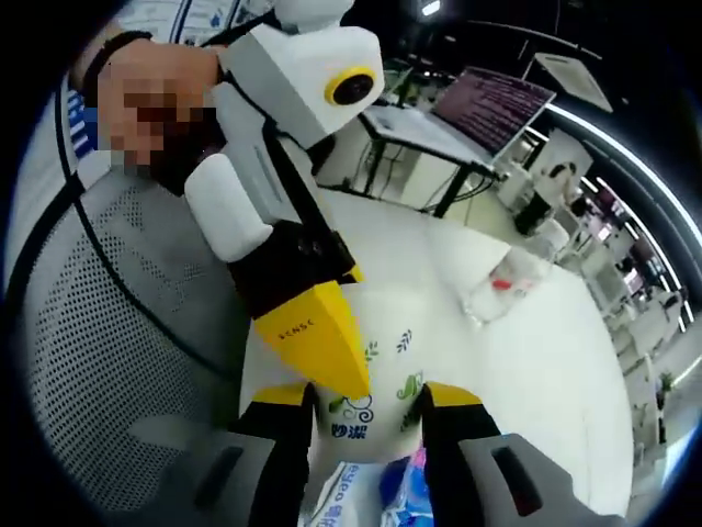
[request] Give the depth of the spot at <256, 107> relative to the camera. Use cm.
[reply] 7.2
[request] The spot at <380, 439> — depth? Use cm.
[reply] 7.7
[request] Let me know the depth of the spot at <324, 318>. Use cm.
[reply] 6.5
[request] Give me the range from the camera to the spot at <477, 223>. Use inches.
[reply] 87.7
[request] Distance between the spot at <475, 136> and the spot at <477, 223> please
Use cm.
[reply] 209.9
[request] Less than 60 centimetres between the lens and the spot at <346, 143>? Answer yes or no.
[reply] no
